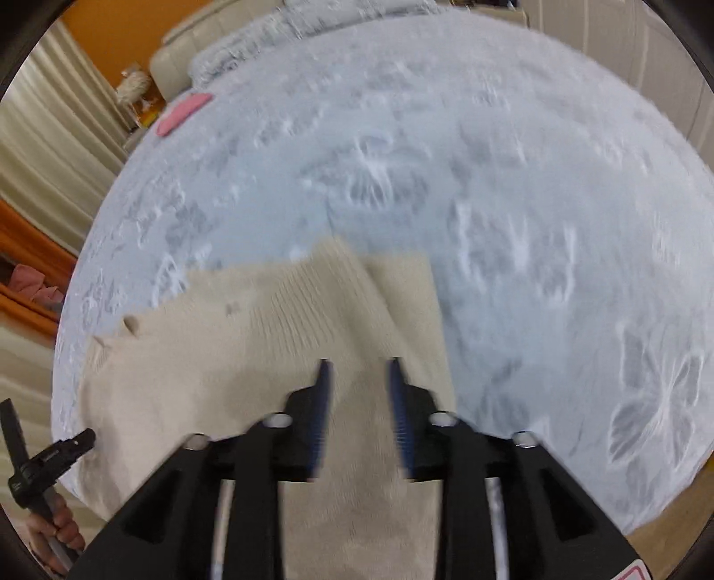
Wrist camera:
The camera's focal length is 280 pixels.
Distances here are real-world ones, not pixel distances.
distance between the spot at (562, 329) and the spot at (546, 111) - 327 mm
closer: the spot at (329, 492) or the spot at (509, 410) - the spot at (329, 492)
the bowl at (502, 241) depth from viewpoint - not in the image
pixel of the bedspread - (536, 223)
